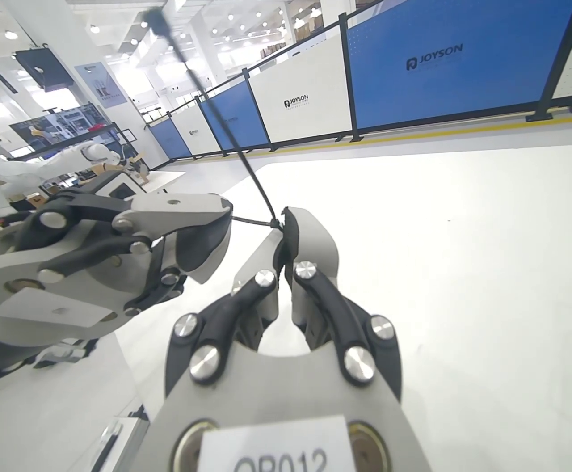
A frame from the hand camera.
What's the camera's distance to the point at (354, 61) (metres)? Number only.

1.91

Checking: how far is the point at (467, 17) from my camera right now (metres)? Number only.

1.41

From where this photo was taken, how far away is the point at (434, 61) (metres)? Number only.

1.64

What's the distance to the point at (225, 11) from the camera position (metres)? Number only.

4.48

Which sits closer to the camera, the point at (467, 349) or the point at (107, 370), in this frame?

point at (467, 349)

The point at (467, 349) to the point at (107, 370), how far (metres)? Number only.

1.53

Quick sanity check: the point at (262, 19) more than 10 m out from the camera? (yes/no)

No

